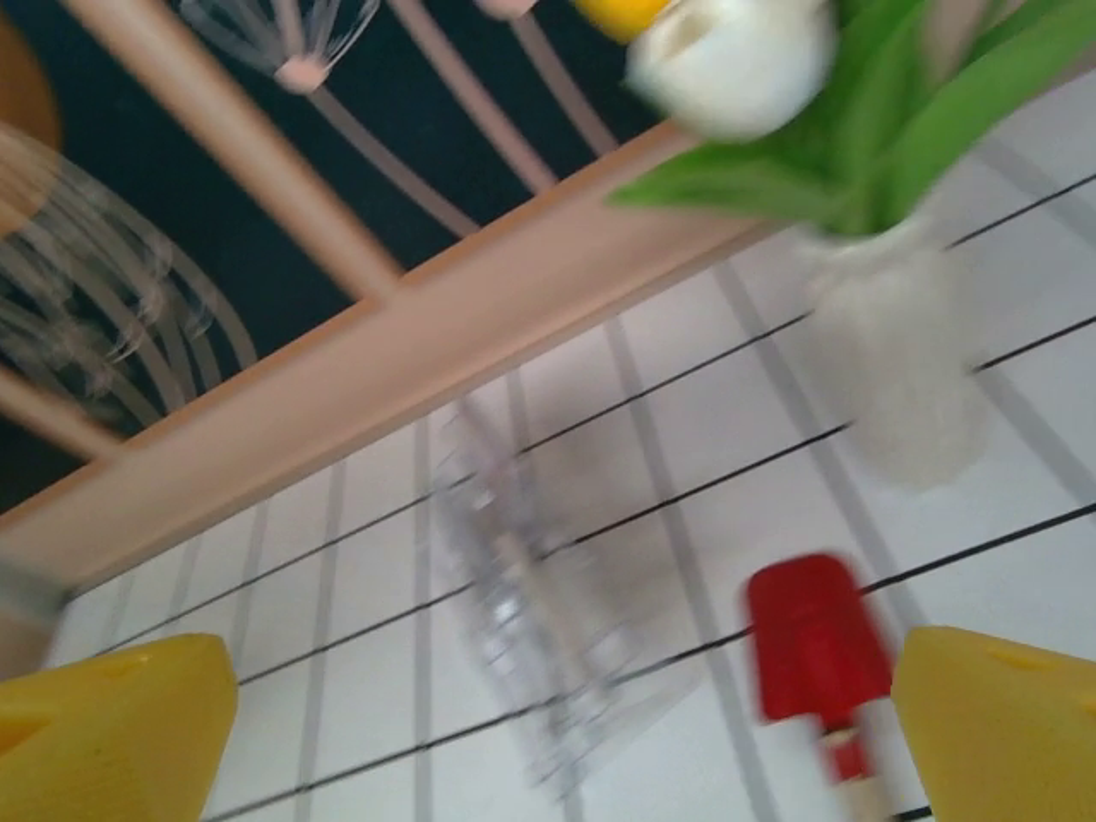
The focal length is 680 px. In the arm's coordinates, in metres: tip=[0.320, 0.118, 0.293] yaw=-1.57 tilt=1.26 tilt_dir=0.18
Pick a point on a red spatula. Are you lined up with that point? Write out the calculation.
Red spatula: pixel (819, 643)
Spot straight below the gripper: below the picture
Error right in the picture ≈ -0.002 m
Error up in the picture ≈ 0.102 m
Picture right, in the arm's axes = (cos(yaw), sin(yaw)) = (cos(-1.57), sin(-1.57)) = (0.001, -1.000)
Picture up, in the arm's axes = (-sin(yaw), cos(yaw)) = (1.000, 0.001)
Move = error right * picture right + error up * picture up = -0.002 * (0.001, -1.000) + 0.102 * (1.000, 0.001) = (0.102, 0.002) m
New position = tip + move = (0.320, 0.118) + (0.102, 0.002) = (0.422, 0.120) m
Length of the move = sqrt(0.102^2 + 0.002^2) = 0.102 m
Lined up (within 0.02 m)? 0.102 >= 0.02, so no
